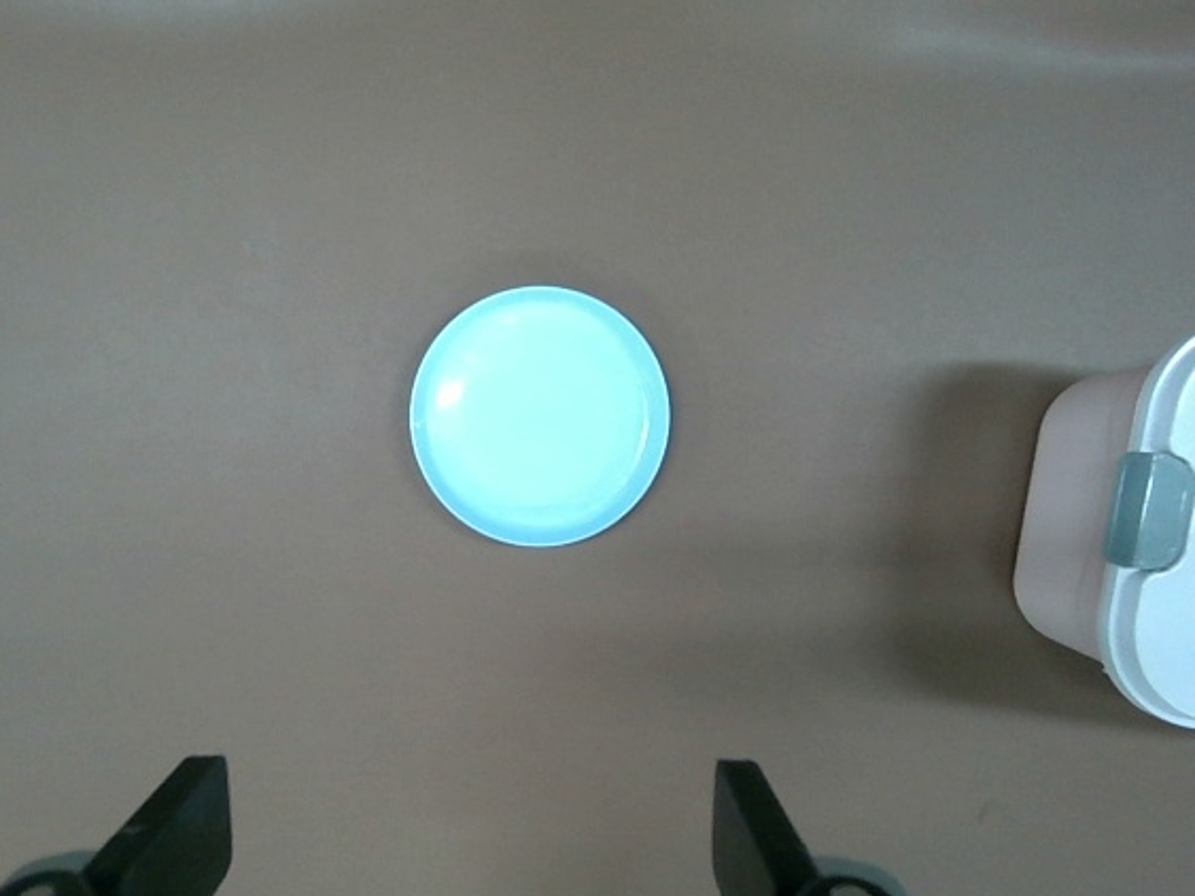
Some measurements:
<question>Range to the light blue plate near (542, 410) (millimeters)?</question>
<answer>Approx. 602 millimeters</answer>
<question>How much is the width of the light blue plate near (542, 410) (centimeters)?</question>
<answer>Approx. 18.5 centimeters</answer>
